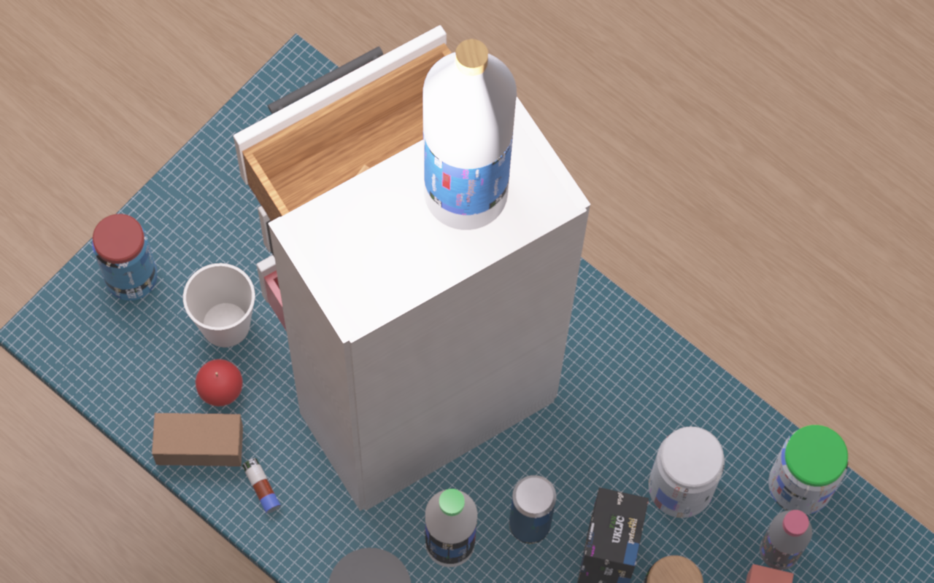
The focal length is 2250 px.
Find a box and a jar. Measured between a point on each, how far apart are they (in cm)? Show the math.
Box: pixel (198, 439), depth ≈ 283.8 cm
Jar: pixel (686, 472), depth ≈ 274.2 cm
Offset in the image plane ≈ 60.7 cm
Depth offset = 283.8 - 274.2 = 9.6 cm
Distance = √(offset in the image plane² + depth offset²) = √(60.7² + 9.6²) = 61.5 cm
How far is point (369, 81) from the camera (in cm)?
241.6
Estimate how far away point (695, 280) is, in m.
3.68
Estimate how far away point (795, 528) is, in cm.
272.3
